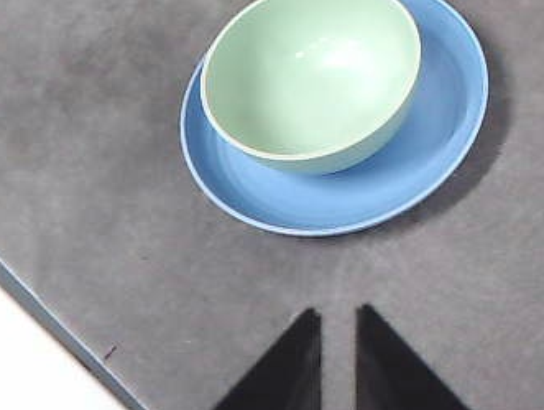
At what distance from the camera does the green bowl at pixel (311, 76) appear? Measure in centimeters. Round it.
~49 centimeters
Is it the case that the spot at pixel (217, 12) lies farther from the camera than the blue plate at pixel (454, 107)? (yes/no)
yes
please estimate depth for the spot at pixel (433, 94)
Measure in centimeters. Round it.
~45 centimeters
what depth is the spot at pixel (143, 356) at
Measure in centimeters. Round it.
~44 centimeters
